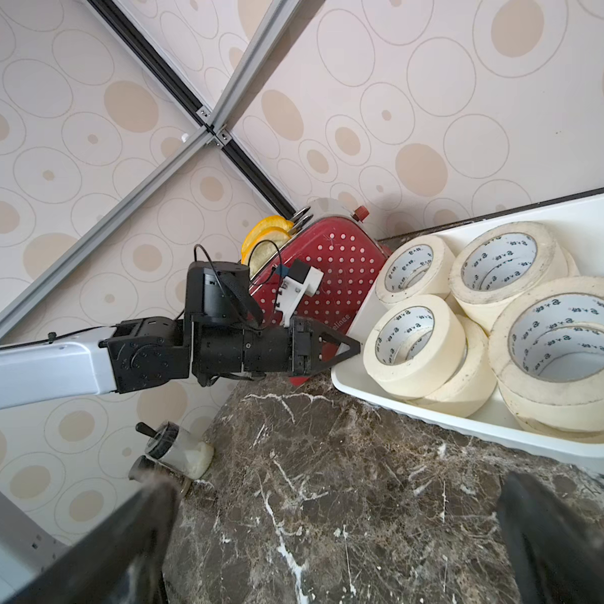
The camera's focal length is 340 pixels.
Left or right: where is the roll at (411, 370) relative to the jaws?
The roll at (411, 370)? right.
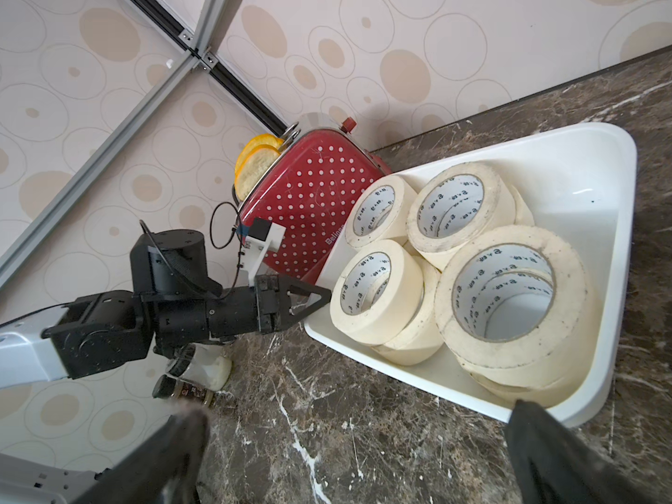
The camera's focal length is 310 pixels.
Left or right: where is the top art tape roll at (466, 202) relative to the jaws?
The top art tape roll at (466, 202)? right.
